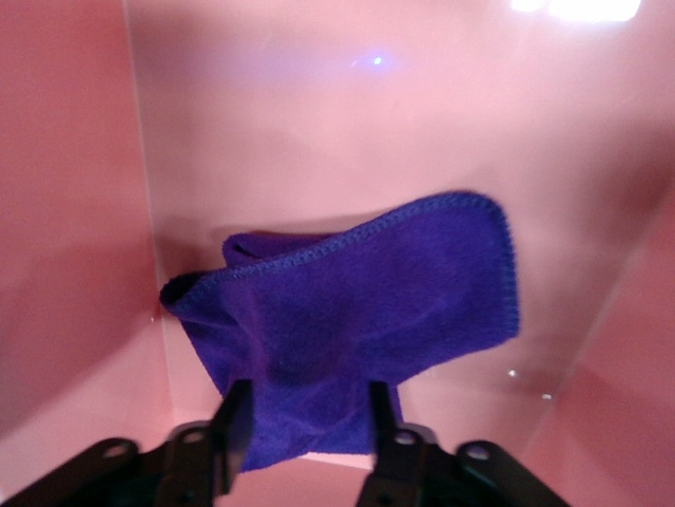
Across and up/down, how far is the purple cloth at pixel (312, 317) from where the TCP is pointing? Left: 0.1 cm; up: 3.2 cm
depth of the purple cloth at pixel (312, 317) 17.3 cm
